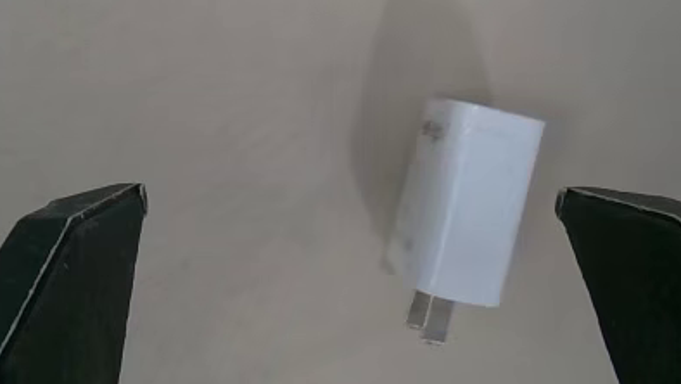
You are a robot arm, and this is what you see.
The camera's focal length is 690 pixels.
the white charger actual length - 6.3 centimetres
